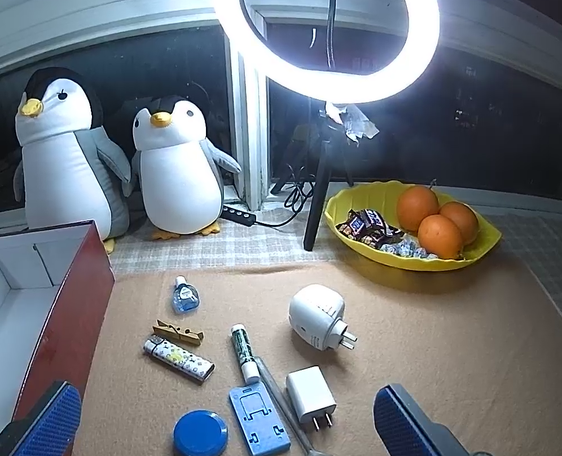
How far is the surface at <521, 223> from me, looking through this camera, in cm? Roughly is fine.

65 cm

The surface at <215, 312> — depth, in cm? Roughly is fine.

41 cm

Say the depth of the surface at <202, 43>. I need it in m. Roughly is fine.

0.48 m

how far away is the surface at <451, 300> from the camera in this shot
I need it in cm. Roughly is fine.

44 cm

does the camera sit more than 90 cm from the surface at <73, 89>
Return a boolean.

false

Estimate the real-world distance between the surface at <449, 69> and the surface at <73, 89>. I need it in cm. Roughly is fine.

63 cm

